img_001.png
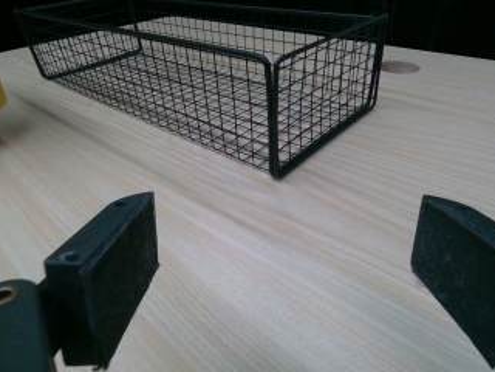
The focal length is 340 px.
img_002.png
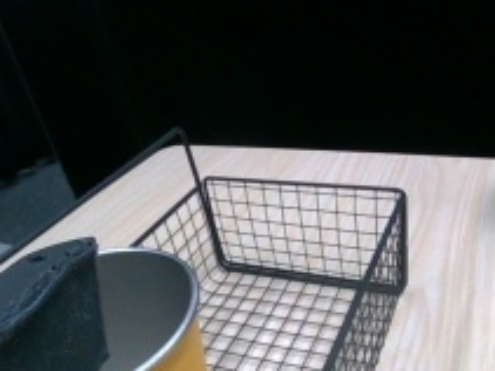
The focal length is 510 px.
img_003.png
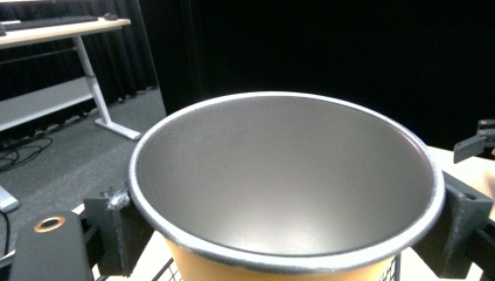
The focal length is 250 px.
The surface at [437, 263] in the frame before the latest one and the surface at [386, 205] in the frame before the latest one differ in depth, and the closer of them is the surface at [437, 263] in the frame before the latest one.
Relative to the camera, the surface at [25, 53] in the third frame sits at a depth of 156.3 centimeters.
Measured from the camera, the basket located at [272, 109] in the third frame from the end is 19.1 centimeters away.
